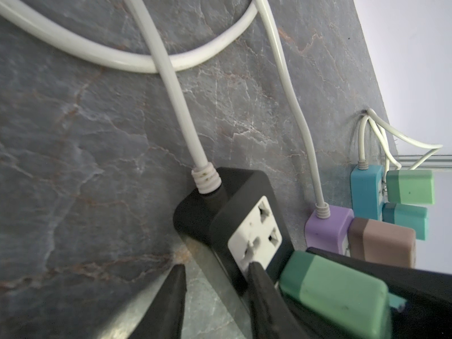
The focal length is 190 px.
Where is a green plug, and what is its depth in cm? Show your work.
Pixel: (341, 293)
Edges: (329, 321), (350, 268)
Span in the image = √((350 − 329)² + (321 − 268)²) = 57 px
Real span ≈ 2.7 cm
Depth = focal length × real span / span in the image = 190 × 2.7 / 57 = 9.0 cm
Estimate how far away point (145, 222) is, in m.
0.09
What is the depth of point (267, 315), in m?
0.06
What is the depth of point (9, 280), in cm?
6.5
